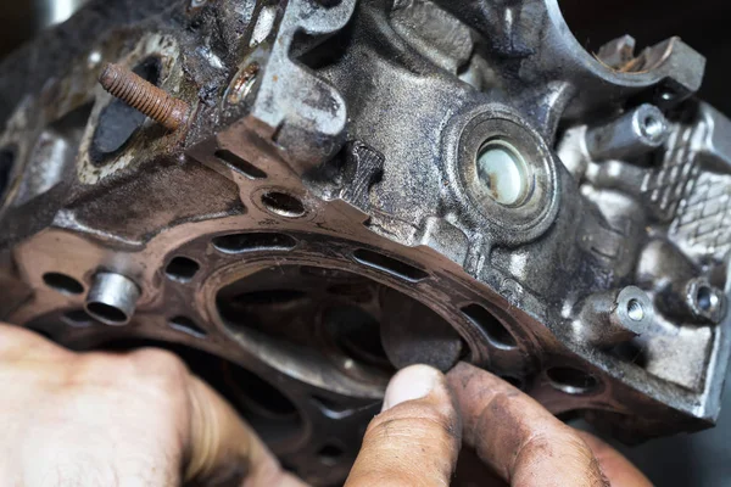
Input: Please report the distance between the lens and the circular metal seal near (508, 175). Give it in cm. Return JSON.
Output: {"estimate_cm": 34.1}
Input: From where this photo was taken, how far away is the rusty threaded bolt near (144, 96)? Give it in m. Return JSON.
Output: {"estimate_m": 0.318}
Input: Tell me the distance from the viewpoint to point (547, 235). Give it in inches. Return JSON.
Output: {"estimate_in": 13.5}
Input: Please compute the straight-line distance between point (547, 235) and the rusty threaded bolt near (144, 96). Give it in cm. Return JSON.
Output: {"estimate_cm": 12.0}
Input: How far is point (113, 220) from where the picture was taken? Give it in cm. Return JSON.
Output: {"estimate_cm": 35.7}
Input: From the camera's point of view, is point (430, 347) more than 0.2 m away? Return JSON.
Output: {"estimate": true}
